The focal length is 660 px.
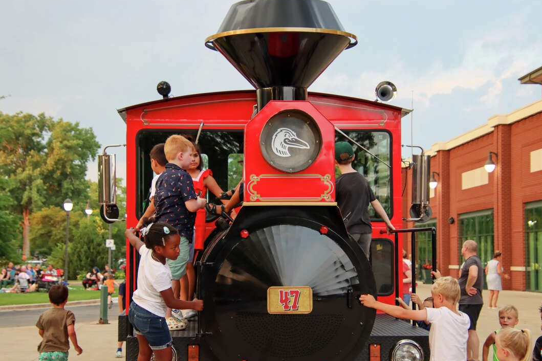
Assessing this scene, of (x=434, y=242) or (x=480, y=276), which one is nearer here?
(x=434, y=242)

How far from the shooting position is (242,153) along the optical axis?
6285 millimetres

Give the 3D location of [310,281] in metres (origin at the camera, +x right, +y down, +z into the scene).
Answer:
(0.26, 0.66, 4.31)

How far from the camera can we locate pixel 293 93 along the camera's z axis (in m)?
5.19

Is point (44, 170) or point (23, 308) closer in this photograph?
point (23, 308)

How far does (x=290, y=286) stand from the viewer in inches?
169

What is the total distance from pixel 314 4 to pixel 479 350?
731 cm

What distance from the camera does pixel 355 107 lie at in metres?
6.51

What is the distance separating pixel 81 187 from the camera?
214ft

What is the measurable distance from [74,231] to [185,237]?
146ft

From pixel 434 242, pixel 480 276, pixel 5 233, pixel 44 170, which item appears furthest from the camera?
pixel 44 170

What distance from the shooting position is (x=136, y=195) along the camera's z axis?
6131mm

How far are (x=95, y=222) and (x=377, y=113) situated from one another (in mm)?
51026

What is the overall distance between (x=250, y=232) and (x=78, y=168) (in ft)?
212

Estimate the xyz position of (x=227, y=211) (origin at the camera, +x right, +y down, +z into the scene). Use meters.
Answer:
(-0.34, 0.24, 5.16)

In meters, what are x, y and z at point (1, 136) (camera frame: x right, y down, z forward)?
(-10.56, -1.74, 25.70)

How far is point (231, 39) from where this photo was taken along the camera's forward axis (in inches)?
199

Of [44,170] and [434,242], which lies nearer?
[434,242]

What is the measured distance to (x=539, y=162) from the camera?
87.8ft

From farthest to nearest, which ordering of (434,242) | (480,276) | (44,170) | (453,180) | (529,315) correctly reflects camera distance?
(44,170) > (453,180) > (529,315) > (480,276) > (434,242)

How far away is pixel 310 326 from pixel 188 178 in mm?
1438

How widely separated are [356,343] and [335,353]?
0.16 meters

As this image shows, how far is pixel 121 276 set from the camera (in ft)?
146
